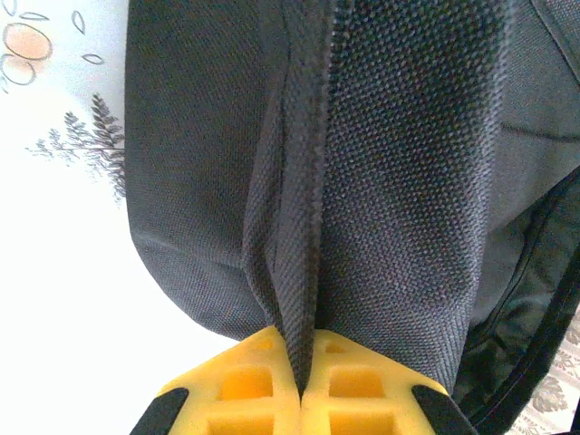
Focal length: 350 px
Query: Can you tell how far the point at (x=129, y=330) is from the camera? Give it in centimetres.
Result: 17.1 centimetres
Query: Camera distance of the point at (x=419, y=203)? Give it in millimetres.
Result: 71 millimetres
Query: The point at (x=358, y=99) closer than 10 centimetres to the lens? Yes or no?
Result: yes
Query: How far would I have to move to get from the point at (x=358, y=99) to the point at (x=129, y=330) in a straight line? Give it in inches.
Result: 6.3 inches
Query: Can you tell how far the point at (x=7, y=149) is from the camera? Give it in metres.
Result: 0.125 metres
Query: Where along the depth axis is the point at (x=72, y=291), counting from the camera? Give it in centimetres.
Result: 15.1 centimetres
